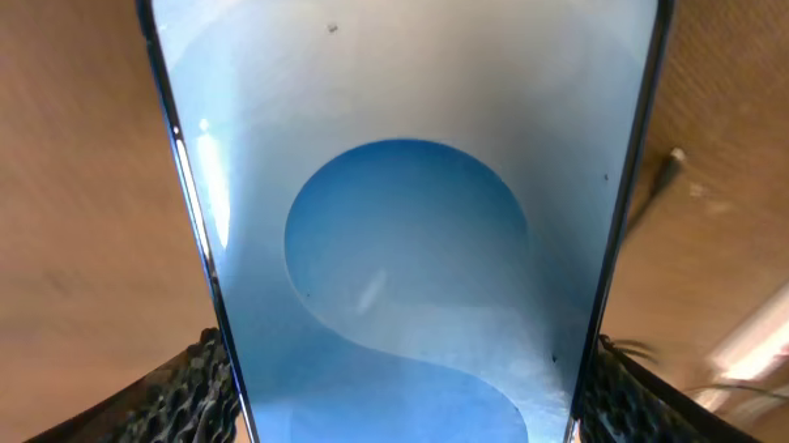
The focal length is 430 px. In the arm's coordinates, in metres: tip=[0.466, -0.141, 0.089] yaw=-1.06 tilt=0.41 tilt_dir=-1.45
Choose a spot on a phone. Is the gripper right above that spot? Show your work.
Phone: at (408, 109)
Going straight down, the gripper lands at: (414, 358)
Gap right in the image ≈ 0.001 m
Gap up in the image ≈ 0.055 m
Image right, in the arm's axes = (cos(yaw), sin(yaw)) = (cos(-1.06), sin(-1.06)) = (0.489, -0.872)
Image up, in the arm's axes = (-sin(yaw), cos(yaw)) = (0.872, 0.489)
Move = gap right * image right + gap up * image up = 0.001 * (0.489, -0.872) + 0.055 * (0.872, 0.489) = (0.048, 0.026) m
Goal = tip + move = (0.466, -0.141) + (0.048, 0.026) = (0.514, -0.115) m
Distance to move = sqrt(0.048^2 + 0.026^2) = 0.055 m
Lined up (within 0.02 m)? 0.055 >= 0.02, so no
